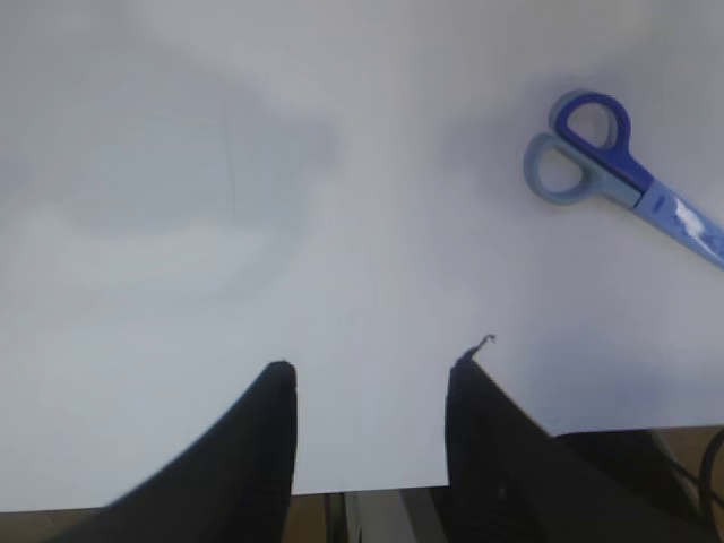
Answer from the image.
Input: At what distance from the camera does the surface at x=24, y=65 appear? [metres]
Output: 0.237 metres.
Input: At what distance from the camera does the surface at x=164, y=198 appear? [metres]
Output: 0.250 metres.
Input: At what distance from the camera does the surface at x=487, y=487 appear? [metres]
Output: 0.091 metres.
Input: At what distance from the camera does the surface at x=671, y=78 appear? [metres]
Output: 0.259 metres.
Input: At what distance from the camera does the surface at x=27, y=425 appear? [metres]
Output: 0.261 metres.
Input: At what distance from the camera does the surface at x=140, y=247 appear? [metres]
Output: 0.253 metres.
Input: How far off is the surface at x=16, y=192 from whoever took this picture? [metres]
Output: 0.245 metres.
